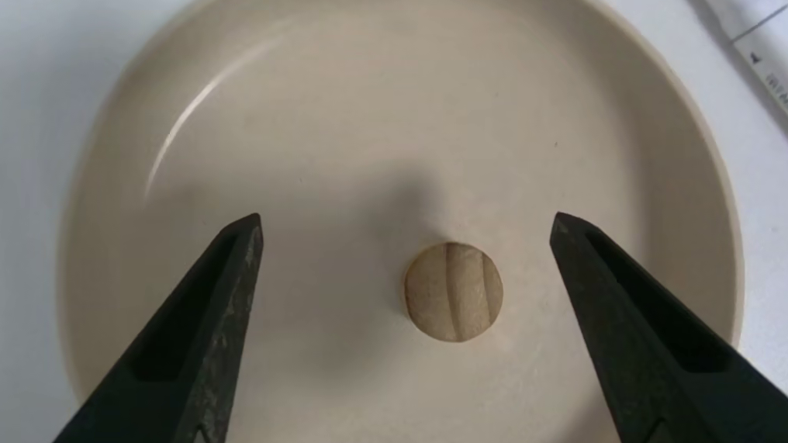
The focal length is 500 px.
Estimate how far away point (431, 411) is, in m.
0.179
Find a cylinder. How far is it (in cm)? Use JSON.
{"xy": [454, 292], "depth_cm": 16.4}
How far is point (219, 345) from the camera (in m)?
0.086
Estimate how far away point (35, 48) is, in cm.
20.3
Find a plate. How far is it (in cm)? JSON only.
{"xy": [337, 77], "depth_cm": 18.4}
